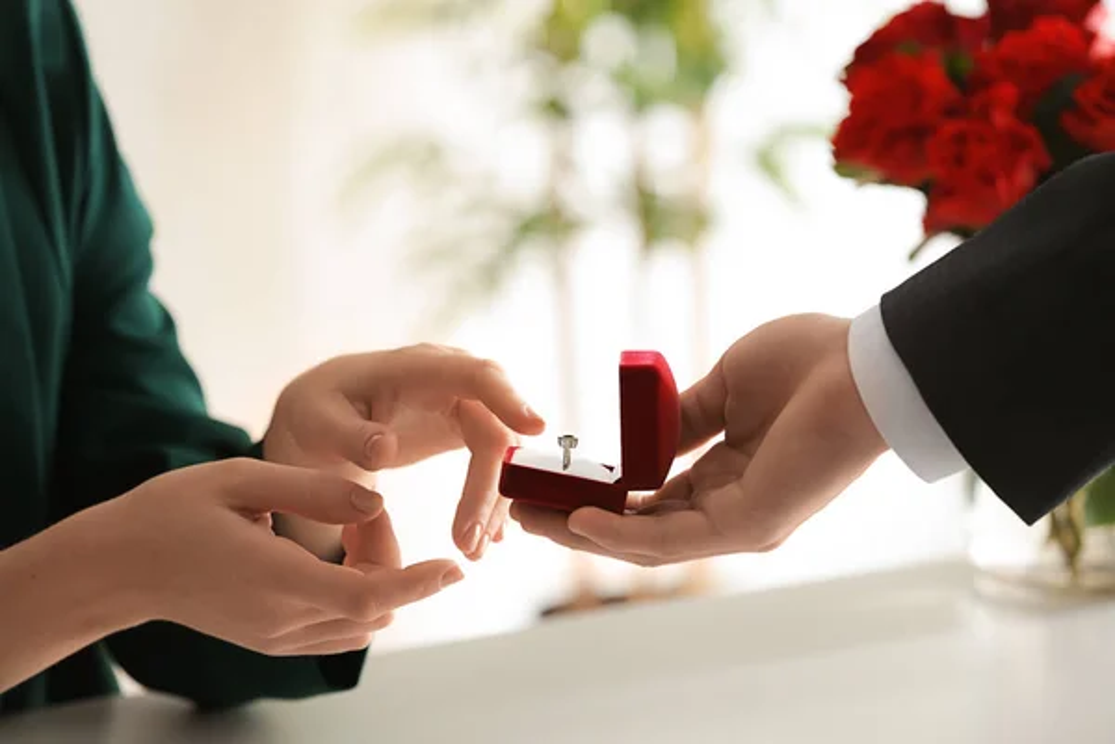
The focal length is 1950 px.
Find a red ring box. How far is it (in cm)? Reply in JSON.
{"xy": [636, 447], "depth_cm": 79.3}
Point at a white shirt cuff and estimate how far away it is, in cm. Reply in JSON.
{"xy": [898, 402], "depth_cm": 74.4}
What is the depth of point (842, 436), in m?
0.747
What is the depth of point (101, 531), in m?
0.729
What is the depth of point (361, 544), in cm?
79.2
